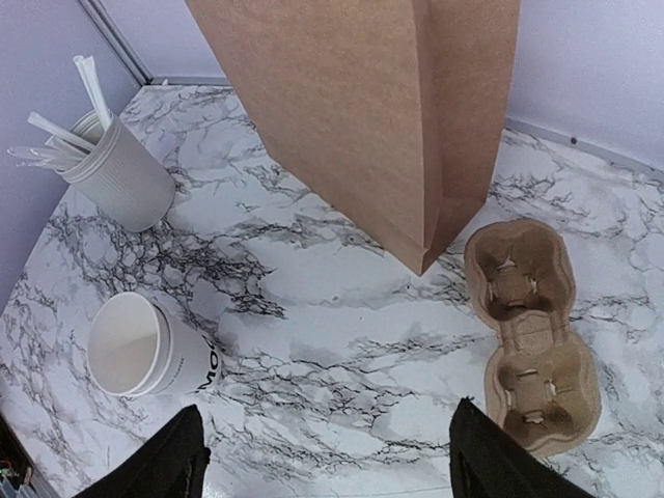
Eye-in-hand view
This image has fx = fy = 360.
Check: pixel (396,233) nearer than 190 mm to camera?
Nope

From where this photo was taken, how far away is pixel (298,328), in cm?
About 35.9 cm from the camera.

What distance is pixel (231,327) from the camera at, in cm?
Roughly 37.6 cm.

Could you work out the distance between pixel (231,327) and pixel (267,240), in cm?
Roughly 10.8 cm in a straight line.

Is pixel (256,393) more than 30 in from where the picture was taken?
Nope

